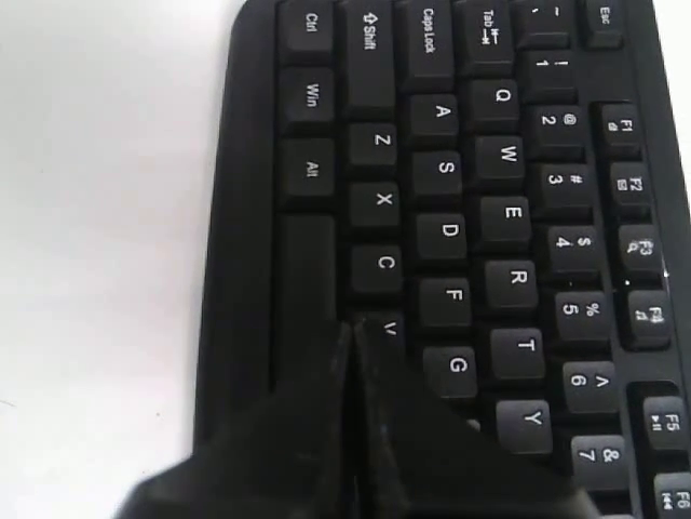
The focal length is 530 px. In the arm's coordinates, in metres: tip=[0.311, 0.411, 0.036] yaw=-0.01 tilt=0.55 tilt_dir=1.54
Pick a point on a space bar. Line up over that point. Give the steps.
Space bar: pixel (308, 292)
Where the gripper would land: (347, 380)
Gap right in the picture ≈ -0.011 m
Gap up in the picture ≈ 0.024 m
Picture right, in the arm's axes = (cos(yaw), sin(yaw)) = (cos(-0.01), sin(-0.01)) = (1.000, -0.010)
Picture up, in the arm's axes = (-sin(yaw), cos(yaw)) = (0.010, 1.000)
Move = gap right * picture right + gap up * picture up = -0.011 * (1.000, -0.010) + 0.024 * (0.010, 1.000) = (-0.011, 0.024) m
Goal = tip + move = (0.311, 0.411) + (-0.011, 0.024) = (0.300, 0.435) m
Length of the move = sqrt((-0.011)^2 + 0.024^2) = 0.026 m
Lined up before moving (within 0.02 m)? 0.026 >= 0.02, so no
